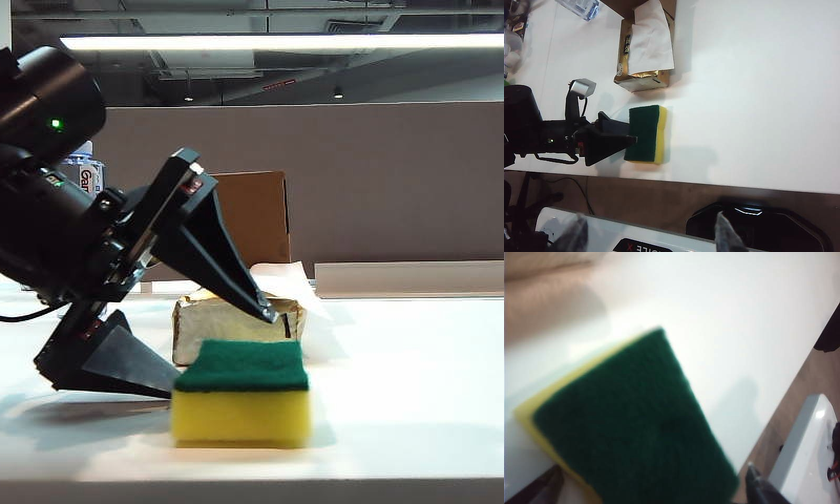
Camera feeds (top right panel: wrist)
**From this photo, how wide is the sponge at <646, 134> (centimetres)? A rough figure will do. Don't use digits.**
seven centimetres

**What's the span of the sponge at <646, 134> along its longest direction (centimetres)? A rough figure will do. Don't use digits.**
ten centimetres

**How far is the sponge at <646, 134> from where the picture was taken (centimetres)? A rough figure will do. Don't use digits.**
forty-three centimetres

